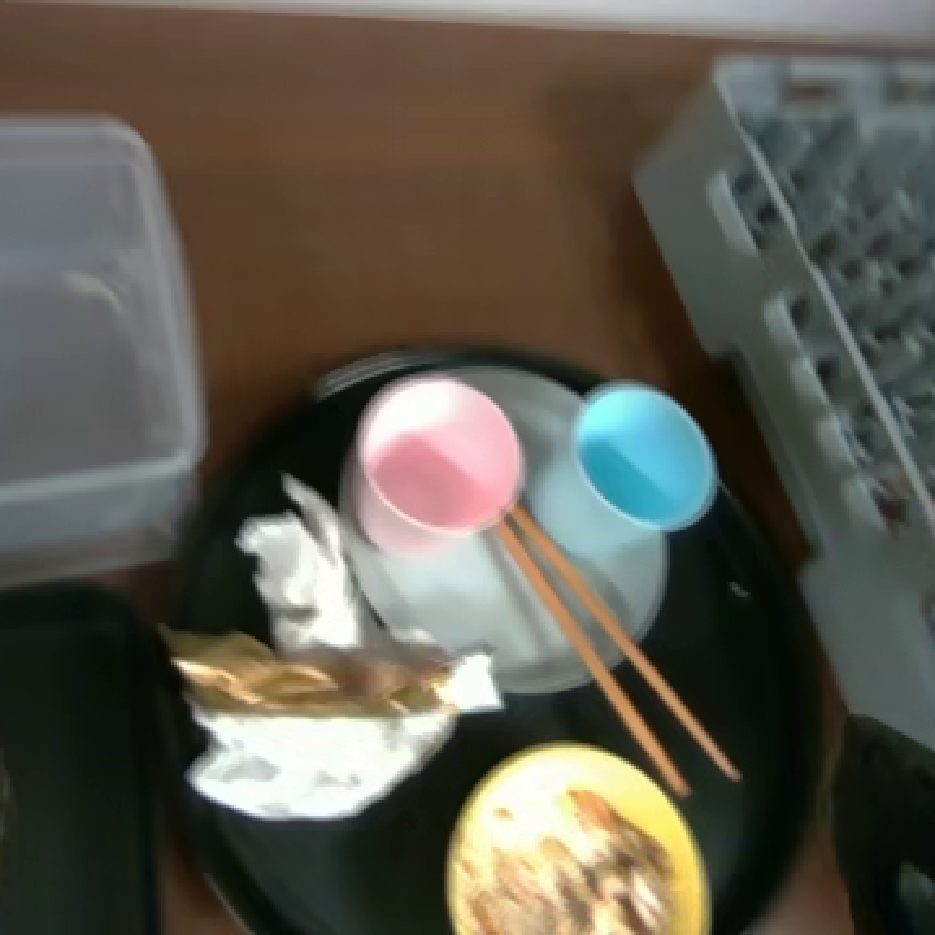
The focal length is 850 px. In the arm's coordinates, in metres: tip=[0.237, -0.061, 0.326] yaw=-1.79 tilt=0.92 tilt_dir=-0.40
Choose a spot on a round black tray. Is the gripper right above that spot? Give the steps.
Round black tray: at (312, 879)
Where the gripper would land: (248, 841)
Error right in the picture ≈ 0.031 m
Error up in the picture ≈ -0.017 m
Picture right, in the arm's axes = (cos(yaw), sin(yaw)) = (cos(-1.79), sin(-1.79)) = (-0.217, -0.976)
Picture up, in the arm's axes = (-sin(yaw), cos(yaw)) = (0.976, -0.217)
Move = error right * picture right + error up * picture up = 0.031 * (-0.217, -0.976) + (-0.017) * (0.976, -0.217) = (-0.023, -0.027) m
Target = tip + move = (0.237, -0.061) + (-0.023, -0.027) = (0.214, -0.088) m
Distance to move = sqrt((-0.023)^2 + (-0.027)^2) = 0.035 m
Lined up (within 0.02 m)? 0.035 >= 0.02, so no
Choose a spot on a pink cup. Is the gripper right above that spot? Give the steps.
Pink cup: at (440, 458)
Where the gripper would land: (248, 841)
Error right in the picture ≈ 0.073 m
Error up in the picture ≈ 0.174 m
Picture right, in the arm's axes = (cos(yaw), sin(yaw)) = (cos(-1.79), sin(-1.79)) = (-0.217, -0.976)
Picture up, in the arm's axes = (-sin(yaw), cos(yaw)) = (0.976, -0.217)
Move = error right * picture right + error up * picture up = 0.073 * (-0.217, -0.976) + 0.174 * (0.976, -0.217) = (0.154, -0.109) m
Target = tip + move = (0.237, -0.061) + (0.154, -0.109) = (0.391, -0.170) m
Distance to move = sqrt(0.154^2 + (-0.109)^2) = 0.189 m
Lined up (within 0.02 m)? 0.189 >= 0.02, so no
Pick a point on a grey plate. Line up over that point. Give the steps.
Grey plate: at (453, 593)
Where the gripper would land: (248, 841)
Error right in the picture ≈ 0.098 m
Error up in the picture ≈ 0.125 m
Picture right, in the arm's axes = (cos(yaw), sin(yaw)) = (cos(-1.79), sin(-1.79)) = (-0.217, -0.976)
Picture up, in the arm's axes = (-sin(yaw), cos(yaw)) = (0.976, -0.217)
Move = error right * picture right + error up * picture up = 0.098 * (-0.217, -0.976) + 0.125 * (0.976, -0.217) = (0.101, -0.123) m
Target = tip + move = (0.237, -0.061) + (0.101, -0.123) = (0.338, -0.184) m
Distance to move = sqrt(0.101^2 + (-0.123)^2) = 0.159 m
Already lined up (within 0.02 m)? 0.159 >= 0.02, so no
